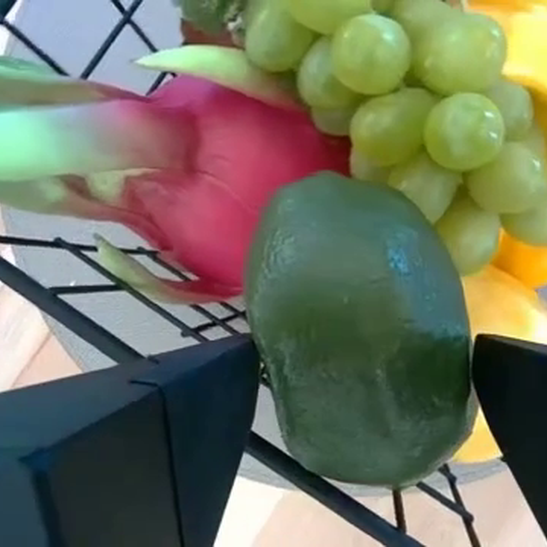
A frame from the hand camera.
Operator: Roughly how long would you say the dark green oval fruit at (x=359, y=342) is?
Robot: My estimate is 6.4 centimetres.
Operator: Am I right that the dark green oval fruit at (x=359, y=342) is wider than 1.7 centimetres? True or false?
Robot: true
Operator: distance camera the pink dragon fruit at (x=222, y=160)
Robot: Estimated at 13.5 centimetres.
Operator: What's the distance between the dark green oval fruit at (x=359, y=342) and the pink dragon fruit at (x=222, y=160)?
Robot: It's about 7.3 centimetres.
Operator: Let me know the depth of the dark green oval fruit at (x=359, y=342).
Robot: Close to 8.7 centimetres.
